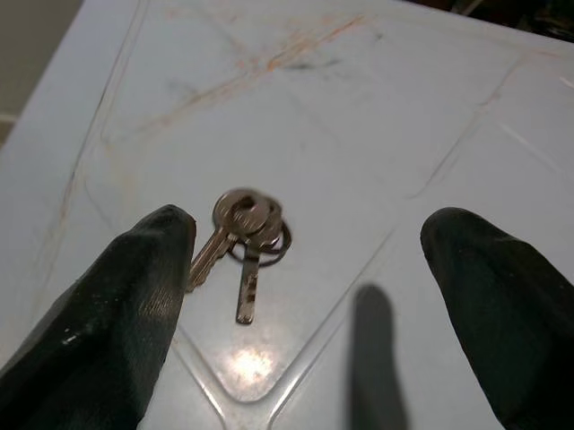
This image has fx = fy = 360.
Is the keys at (243, 235) nearer than 300 mm to the camera or not?
Yep.
Find the distance between the surface at (128, 143) and the camera. (Unit: mm) Leave out the unit.
151
Which lies at the greater depth: the surface at (242, 158) or the surface at (530, 90)?
surface at (530, 90)
Quick sanity check: the surface at (144, 98) more than 300 mm out from the camera?
Nope.
